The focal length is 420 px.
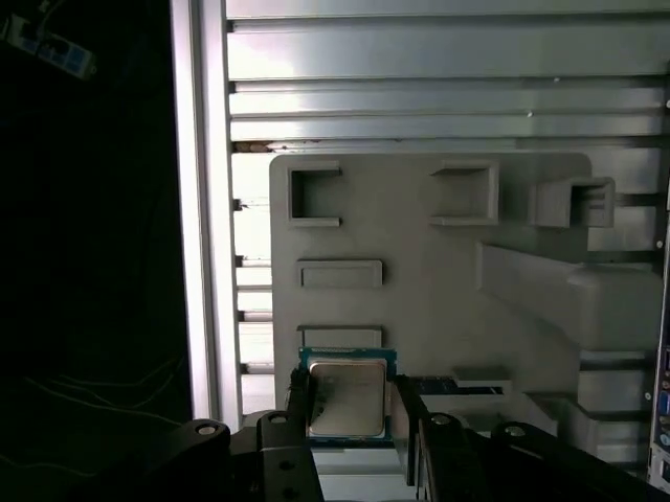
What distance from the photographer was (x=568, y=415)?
0.276 metres

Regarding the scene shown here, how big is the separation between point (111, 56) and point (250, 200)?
1.049 metres

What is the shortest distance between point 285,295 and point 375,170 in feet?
0.345

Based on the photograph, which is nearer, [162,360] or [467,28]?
[467,28]

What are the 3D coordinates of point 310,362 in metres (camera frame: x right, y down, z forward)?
(-0.009, 0.040, 0.159)

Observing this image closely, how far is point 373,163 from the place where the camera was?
0.916 feet

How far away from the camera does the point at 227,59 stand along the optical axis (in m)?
0.279

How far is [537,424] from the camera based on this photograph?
27.3 centimetres

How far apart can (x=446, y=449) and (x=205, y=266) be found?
236 mm

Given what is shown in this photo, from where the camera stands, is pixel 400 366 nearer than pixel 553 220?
No

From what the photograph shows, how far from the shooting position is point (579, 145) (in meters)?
0.281

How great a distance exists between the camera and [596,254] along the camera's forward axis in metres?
0.289

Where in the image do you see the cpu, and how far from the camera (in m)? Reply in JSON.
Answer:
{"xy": [345, 390], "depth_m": 0.158}

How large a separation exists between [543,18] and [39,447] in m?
1.564

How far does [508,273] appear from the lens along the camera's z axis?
235mm

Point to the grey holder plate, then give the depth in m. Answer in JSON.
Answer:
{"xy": [419, 263], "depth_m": 0.285}

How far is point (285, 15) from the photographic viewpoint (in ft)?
0.901

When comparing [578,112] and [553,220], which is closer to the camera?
[553,220]

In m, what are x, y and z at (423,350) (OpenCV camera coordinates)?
(0.064, 0.065, 0.293)
